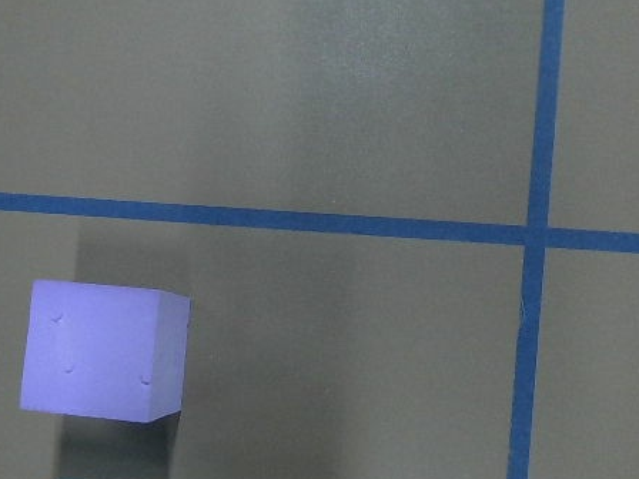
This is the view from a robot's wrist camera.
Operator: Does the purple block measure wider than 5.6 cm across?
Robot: Yep
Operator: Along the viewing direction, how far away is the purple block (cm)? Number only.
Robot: 29.9
